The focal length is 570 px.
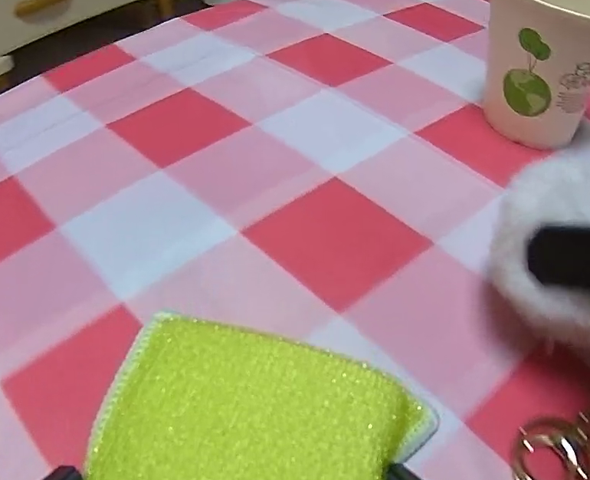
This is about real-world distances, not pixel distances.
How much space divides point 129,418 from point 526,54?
0.711 ft

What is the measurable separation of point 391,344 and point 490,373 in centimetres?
3.4

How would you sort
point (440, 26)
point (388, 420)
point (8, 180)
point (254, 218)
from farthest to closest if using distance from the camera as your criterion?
1. point (440, 26)
2. point (8, 180)
3. point (254, 218)
4. point (388, 420)

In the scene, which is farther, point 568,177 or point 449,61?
point 449,61

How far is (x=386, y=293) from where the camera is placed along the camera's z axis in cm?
19.6

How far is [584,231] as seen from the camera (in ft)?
0.459

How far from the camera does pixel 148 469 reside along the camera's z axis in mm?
118

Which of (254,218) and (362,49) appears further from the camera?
(362,49)

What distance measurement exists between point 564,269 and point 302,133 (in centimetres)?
14.8

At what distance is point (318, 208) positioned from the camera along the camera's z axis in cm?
22.7

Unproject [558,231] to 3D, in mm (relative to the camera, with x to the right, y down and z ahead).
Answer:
(73, -5, 147)

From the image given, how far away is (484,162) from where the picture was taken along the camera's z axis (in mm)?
252

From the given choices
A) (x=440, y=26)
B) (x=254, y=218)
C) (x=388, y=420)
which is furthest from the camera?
(x=440, y=26)

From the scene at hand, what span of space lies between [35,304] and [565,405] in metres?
0.185

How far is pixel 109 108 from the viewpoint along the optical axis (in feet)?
0.933

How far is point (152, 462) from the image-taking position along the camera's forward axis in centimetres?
11.9

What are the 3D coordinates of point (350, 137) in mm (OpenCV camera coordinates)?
(26, -48, 263)

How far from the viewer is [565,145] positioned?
26.7cm

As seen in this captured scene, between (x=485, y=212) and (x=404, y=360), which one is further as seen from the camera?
(x=485, y=212)

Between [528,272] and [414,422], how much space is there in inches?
2.32

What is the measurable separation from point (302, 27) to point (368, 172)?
0.516 feet

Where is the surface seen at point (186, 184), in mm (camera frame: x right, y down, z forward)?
(-45, -24, 237)

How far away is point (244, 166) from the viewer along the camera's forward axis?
0.246m
